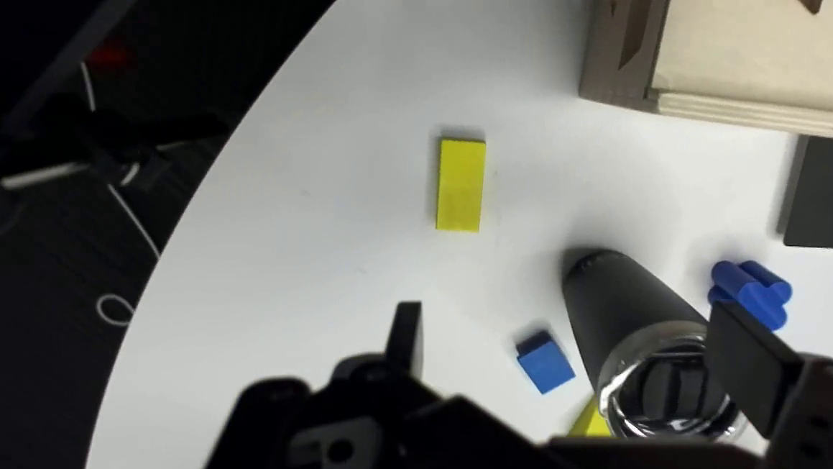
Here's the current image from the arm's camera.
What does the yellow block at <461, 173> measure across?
Probably around 2.9 cm.
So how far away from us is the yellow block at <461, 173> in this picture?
The camera is 34.2 cm from the yellow block at <461, 173>.
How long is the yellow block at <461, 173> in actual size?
Looks like 5.8 cm.
